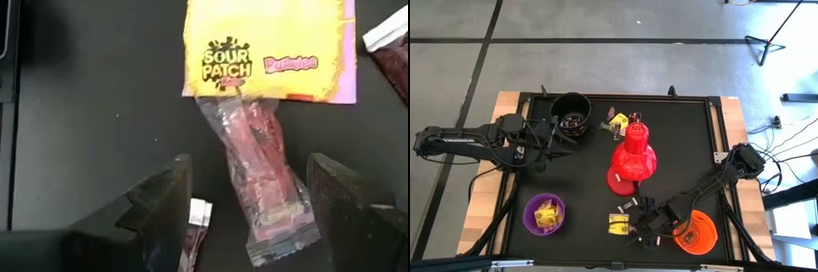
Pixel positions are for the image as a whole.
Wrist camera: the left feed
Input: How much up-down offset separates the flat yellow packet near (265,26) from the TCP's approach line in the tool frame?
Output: Move 4.4 centimeters up.
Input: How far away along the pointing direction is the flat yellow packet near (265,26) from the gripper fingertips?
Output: Still 4.8 centimeters.
